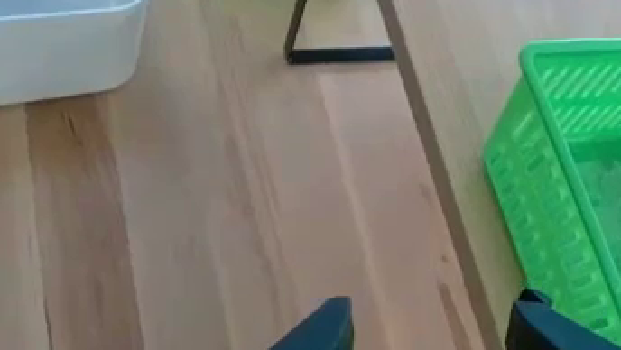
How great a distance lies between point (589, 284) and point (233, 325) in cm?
20.9

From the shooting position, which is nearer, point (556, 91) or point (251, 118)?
point (556, 91)

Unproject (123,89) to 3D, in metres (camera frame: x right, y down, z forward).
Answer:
(-0.113, -0.052, 0.379)

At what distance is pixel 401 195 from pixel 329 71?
0.344 ft

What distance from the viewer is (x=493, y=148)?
0.23 meters

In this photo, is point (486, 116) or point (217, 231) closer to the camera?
point (486, 116)

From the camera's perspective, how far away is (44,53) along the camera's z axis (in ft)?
1.04

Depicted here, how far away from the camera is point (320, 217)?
37.4cm

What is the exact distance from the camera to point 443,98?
24.9cm

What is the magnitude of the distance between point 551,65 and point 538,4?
9.9 cm

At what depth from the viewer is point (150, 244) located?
1.114 feet

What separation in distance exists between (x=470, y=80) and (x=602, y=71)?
56mm

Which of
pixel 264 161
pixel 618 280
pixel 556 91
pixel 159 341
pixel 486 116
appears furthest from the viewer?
pixel 264 161

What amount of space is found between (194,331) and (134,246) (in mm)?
58

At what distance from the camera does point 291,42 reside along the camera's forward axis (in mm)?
405

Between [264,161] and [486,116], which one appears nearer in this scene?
[486,116]

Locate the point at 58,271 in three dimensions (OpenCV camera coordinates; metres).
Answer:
(-0.131, 0.051, 0.321)

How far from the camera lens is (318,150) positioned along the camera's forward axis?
39.5 cm

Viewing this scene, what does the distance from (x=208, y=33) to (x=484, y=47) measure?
210 mm

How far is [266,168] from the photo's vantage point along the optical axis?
1.244 feet

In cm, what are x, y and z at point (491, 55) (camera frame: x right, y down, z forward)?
(8.4, -5.5, 26.7)

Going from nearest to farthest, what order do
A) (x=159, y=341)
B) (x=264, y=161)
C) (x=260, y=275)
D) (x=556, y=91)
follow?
1. (x=556, y=91)
2. (x=159, y=341)
3. (x=260, y=275)
4. (x=264, y=161)

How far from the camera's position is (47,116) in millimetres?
358
